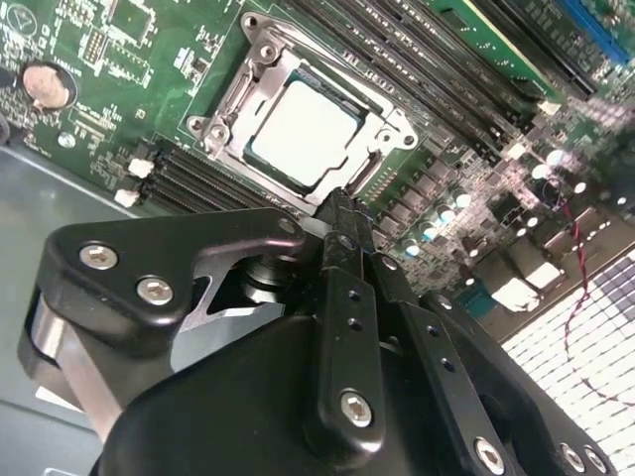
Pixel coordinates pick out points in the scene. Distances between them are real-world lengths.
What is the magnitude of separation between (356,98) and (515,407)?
145 mm

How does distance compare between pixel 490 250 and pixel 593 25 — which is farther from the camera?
pixel 490 250

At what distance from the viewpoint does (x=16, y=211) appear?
18.4cm

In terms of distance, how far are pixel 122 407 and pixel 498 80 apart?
0.197 metres

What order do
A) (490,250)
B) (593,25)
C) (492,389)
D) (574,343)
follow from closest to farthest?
(492,389) < (593,25) < (574,343) < (490,250)

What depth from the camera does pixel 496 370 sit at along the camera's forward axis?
95 mm

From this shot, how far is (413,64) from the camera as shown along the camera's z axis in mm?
182

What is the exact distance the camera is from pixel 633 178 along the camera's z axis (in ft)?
0.682

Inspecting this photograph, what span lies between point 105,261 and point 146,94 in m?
0.149

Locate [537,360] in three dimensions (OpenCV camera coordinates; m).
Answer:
(0.119, 0.067, 0.210)

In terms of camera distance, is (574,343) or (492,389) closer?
(492,389)

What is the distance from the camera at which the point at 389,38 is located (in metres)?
0.176

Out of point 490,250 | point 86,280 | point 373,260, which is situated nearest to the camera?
point 86,280

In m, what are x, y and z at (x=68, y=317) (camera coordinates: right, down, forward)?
(-0.043, 0.014, 0.067)

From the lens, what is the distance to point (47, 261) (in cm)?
6.7

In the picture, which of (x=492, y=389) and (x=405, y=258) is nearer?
(x=492, y=389)

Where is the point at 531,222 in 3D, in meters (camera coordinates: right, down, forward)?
(0.120, -0.008, 0.217)

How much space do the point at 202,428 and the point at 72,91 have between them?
0.634 ft

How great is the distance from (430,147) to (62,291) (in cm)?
18.3

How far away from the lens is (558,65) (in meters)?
0.175

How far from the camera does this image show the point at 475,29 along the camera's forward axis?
155mm

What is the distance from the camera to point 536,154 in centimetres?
20.7
